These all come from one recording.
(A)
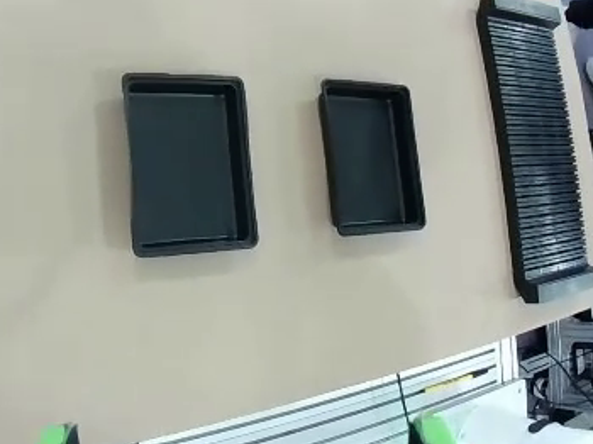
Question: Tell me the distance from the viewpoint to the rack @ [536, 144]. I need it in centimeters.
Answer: 92.1 cm

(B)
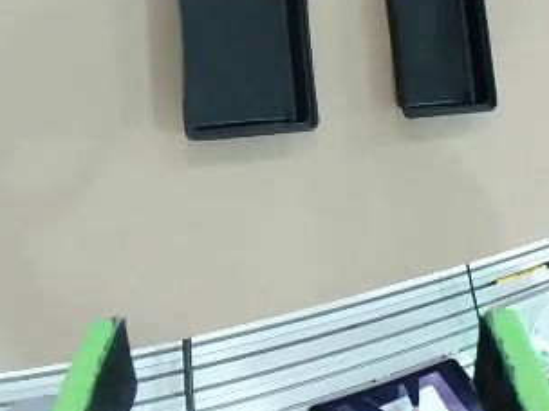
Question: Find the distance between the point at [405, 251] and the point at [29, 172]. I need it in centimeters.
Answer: 41.9 cm

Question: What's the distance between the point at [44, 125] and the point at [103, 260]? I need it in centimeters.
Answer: 13.9 cm

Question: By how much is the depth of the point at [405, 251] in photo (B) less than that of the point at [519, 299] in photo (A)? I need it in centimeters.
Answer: 16.9 cm

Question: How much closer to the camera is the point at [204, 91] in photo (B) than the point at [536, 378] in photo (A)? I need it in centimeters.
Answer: 148.0 cm

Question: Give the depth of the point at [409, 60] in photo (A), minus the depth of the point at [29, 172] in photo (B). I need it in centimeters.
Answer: 25.1 cm

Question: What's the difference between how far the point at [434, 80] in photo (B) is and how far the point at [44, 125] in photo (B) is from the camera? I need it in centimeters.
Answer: 15.9 cm

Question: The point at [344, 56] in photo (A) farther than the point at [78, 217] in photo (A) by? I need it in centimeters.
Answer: 18.2 cm

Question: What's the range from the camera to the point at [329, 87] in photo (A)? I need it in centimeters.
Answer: 72.5 cm

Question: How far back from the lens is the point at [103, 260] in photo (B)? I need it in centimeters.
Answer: 60.9 cm

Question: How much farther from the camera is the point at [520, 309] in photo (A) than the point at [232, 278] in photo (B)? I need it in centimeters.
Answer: 24.9 cm

